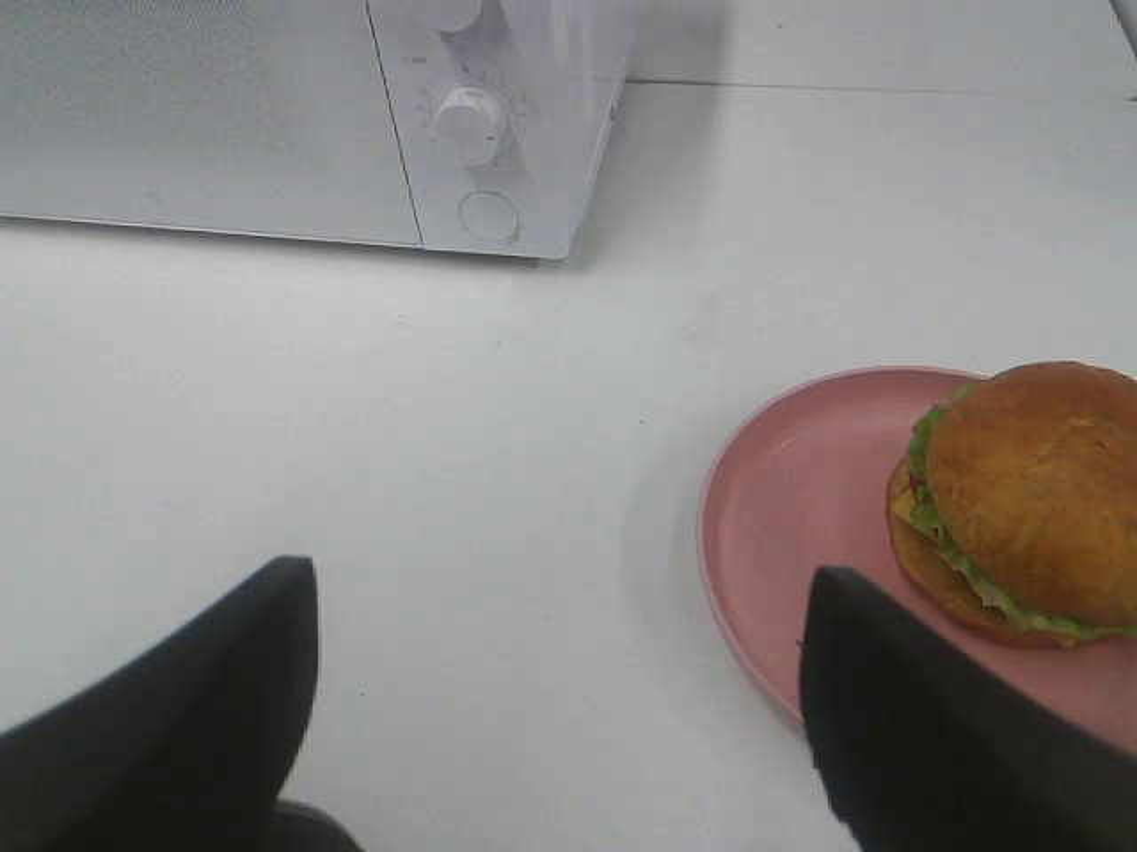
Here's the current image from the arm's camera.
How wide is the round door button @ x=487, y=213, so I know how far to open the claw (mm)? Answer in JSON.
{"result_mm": 34}

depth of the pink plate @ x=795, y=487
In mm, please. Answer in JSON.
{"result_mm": 420}

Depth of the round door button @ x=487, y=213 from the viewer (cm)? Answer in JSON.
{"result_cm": 51.8}

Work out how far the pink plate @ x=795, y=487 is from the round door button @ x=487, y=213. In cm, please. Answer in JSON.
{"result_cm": 23.6}

